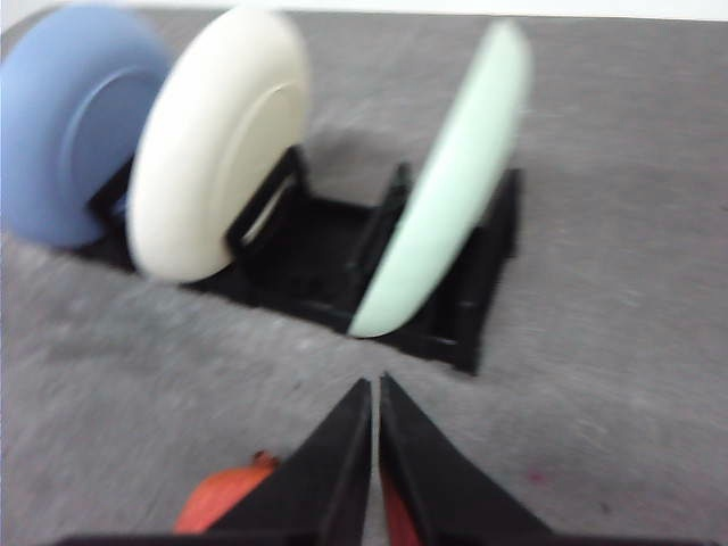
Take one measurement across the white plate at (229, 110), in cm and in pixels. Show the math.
Real size ≈ 18.0 cm
Edge pixels: (140, 269), (286, 21)
Apparent size = √((286 - 140)² + (269 - 21)²) = 288 px
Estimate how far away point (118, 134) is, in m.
0.39
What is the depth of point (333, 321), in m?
0.37
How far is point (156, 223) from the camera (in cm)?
28.7
